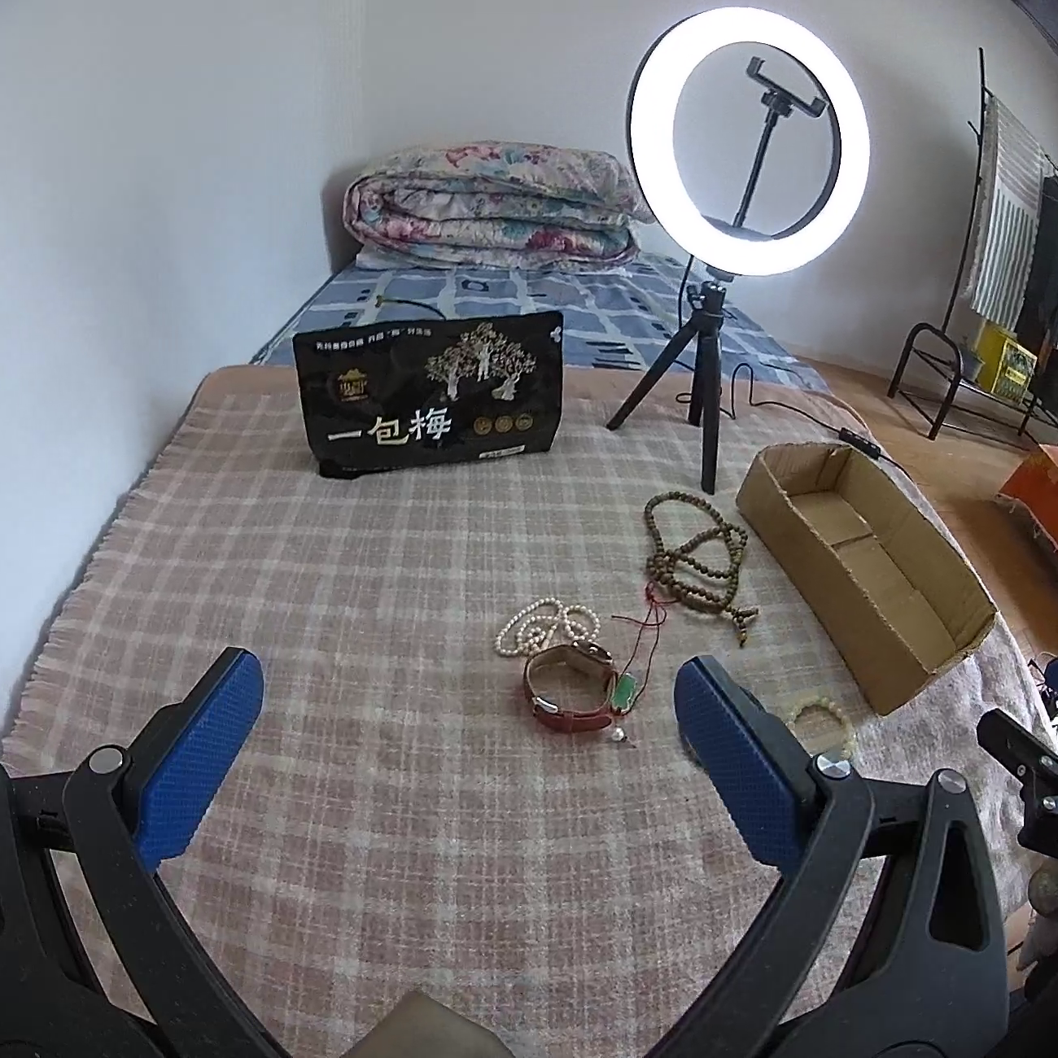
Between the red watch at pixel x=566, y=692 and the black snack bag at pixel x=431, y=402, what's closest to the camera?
The red watch is closer to the camera.

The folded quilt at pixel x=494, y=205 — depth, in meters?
Depth: 1.010 m.

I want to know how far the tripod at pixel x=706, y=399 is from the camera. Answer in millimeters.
Estimated at 440 mm.

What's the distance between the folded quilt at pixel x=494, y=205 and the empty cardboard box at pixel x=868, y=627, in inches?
It comes to 43.8 in.

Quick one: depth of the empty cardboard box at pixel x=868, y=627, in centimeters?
Somewhere near 26.4 cm.

